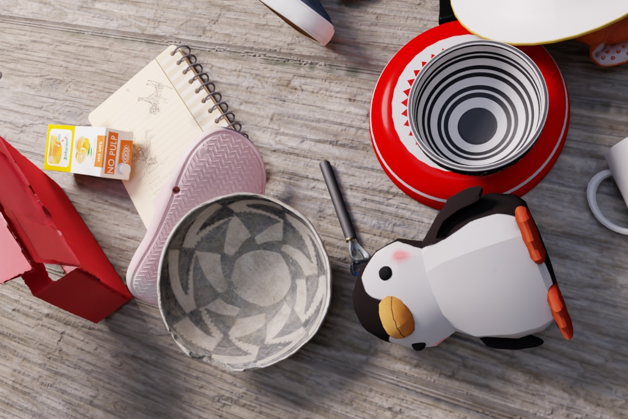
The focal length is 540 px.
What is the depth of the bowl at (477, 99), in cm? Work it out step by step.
Edges: (407, 106), (548, 106)
Real size parallel to the image plane ≈ 13.1 cm
Size in the image = 548 - 407 = 141 px
Distance from the camera = focal length * real size / size in the image = 540 * 13.1 / 141 = 50.2 cm
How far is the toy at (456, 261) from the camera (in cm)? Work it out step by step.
Edges: (352, 295), (563, 297)
Real size parallel to the image plane ≈ 20.0 cm
Size in the image = sqrt((563 - 352)^2 + (297 - 295)^2) = 211 px
Distance from the camera = focal length * real size / size in the image = 540 * 20.0 / 211 = 51.2 cm
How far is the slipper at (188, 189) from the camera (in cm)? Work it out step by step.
Edges: (254, 145), (125, 280)
Real size parallel to the image plane ≈ 21.0 cm
Size in the image = sqrt((254 - 125)^2 + (280 - 145)^2) = 187 px
Distance from the camera = focal length * real size / size in the image = 540 * 21.0 / 187 = 60.6 cm
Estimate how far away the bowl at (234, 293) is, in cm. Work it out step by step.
Edges: (242, 193), (242, 371)
Real size parallel to the image plane ≈ 18.8 cm
Size in the image = 371 - 193 = 178 px
Distance from the camera = focal length * real size / size in the image = 540 * 18.8 / 178 = 57.0 cm
